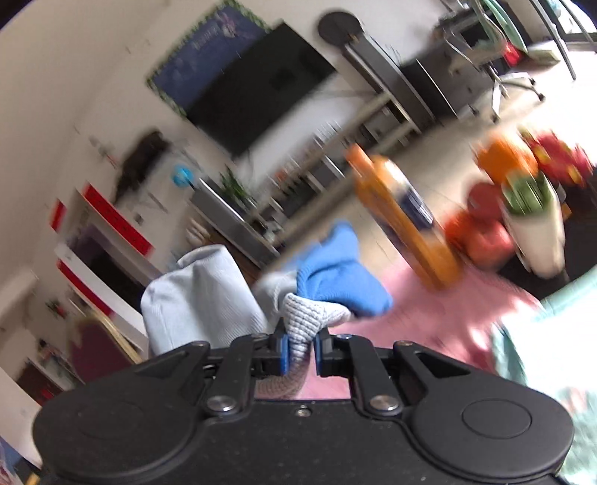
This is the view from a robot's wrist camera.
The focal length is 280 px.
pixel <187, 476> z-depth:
3.5 cm
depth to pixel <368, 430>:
4.8 cm
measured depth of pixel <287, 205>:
243.6 cm
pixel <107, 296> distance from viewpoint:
308.6 cm
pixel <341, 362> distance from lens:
9.1 cm
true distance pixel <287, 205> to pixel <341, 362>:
240.1 cm
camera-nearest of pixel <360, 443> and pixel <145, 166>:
pixel <360, 443>
